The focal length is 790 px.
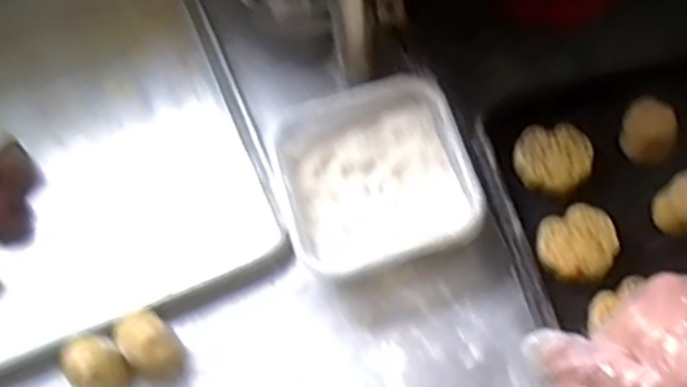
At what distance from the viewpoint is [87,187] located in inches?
29.90

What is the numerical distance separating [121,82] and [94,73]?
1.35 inches

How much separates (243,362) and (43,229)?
9.14 inches

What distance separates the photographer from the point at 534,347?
0.432 metres

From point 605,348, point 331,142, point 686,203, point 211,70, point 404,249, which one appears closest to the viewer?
point 605,348

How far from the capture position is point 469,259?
2.259 feet

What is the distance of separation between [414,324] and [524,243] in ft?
0.421

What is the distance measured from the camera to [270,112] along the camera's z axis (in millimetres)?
780

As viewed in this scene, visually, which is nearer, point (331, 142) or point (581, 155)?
point (581, 155)

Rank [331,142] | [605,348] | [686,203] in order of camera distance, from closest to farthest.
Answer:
[605,348], [686,203], [331,142]

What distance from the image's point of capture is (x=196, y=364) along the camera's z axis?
668mm

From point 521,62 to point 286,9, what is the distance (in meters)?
0.235

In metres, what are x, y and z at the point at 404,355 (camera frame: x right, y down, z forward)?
(0.051, 0.135, 0.654)

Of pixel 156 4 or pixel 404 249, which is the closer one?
pixel 404 249

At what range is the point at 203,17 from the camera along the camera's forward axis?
0.809m

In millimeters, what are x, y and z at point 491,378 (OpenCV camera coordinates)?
(122, 152, 638)

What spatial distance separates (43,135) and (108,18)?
15.1 cm

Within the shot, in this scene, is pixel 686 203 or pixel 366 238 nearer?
pixel 686 203

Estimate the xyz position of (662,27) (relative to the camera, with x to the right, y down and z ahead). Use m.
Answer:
(0.358, -0.186, 0.869)

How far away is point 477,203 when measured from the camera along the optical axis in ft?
2.144

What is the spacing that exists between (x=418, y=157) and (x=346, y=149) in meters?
0.067

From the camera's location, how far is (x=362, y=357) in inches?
25.88

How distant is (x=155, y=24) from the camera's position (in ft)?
2.762
